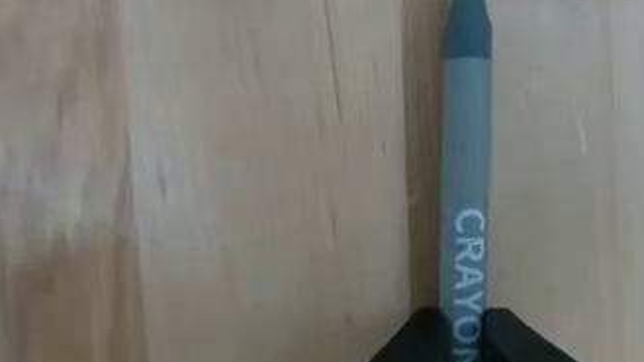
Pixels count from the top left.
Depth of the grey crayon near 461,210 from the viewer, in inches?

around 3.7 in

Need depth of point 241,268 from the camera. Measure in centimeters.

around 10.2 cm

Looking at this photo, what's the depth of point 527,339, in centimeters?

around 8.7 cm

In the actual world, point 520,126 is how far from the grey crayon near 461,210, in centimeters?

around 2.0 cm

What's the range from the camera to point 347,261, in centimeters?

around 10.3 cm

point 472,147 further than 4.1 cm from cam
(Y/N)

Y

